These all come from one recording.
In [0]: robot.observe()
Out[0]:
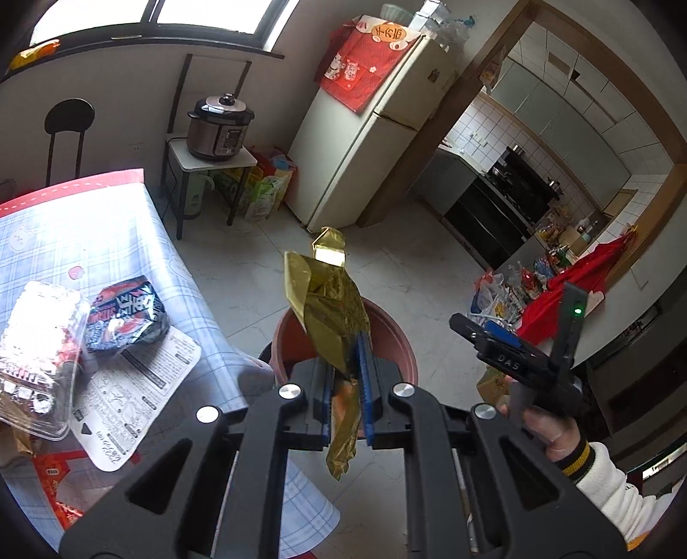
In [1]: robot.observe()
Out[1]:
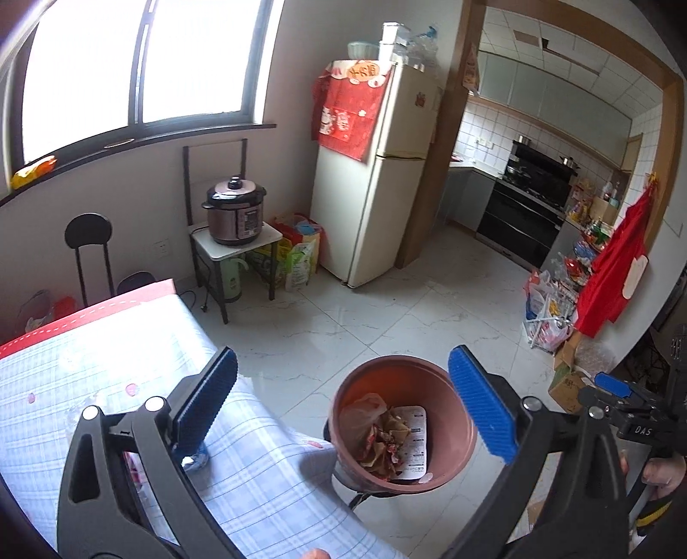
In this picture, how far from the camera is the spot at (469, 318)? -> 171.2 cm
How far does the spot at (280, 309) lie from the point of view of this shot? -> 147.1 cm
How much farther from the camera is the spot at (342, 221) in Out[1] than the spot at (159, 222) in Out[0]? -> 120.6 cm
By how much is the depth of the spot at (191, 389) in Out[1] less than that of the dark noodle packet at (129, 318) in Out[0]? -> 12.5 cm
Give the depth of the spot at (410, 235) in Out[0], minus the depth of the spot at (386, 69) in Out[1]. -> 140.6 cm
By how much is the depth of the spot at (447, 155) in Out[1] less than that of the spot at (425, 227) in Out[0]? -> 104.8 cm
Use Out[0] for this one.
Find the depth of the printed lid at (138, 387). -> 17.2 cm
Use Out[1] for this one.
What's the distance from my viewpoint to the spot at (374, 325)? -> 150.6 cm
